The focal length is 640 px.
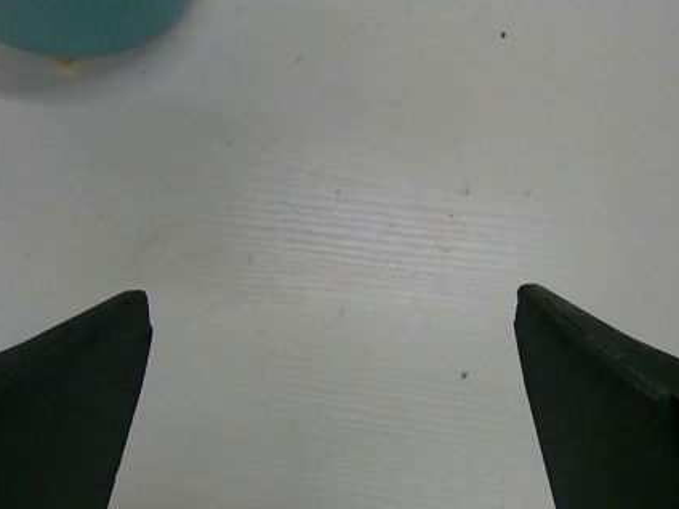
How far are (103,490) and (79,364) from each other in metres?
0.028

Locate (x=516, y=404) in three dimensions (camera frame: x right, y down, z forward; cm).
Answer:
(9.5, 8.0, 34.2)

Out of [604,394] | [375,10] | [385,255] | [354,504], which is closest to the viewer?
[604,394]

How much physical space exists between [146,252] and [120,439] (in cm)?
21.3

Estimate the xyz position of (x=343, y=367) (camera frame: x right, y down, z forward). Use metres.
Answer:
(0.002, 0.059, 0.336)

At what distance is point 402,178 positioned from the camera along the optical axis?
35.7 centimetres

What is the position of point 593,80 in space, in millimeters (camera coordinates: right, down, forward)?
(157, -108, 382)

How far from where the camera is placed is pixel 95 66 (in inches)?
13.76

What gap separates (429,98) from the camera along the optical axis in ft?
1.207

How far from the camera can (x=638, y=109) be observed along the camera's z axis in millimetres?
382

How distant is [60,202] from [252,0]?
159mm

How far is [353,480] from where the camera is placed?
0.327 metres

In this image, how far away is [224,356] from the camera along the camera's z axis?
0.331 metres

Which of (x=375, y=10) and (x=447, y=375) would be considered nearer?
(x=447, y=375)

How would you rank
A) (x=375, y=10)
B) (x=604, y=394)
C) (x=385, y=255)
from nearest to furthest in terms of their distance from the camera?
(x=604, y=394) → (x=385, y=255) → (x=375, y=10)

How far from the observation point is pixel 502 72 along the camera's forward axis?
14.80 inches

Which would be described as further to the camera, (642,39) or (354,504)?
(642,39)

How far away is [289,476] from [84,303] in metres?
0.136

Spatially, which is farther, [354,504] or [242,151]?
[242,151]

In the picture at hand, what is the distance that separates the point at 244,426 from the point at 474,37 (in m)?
0.261

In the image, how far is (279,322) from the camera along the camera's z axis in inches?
13.25

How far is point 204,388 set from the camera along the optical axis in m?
0.327

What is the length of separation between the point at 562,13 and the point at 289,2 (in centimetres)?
17.3
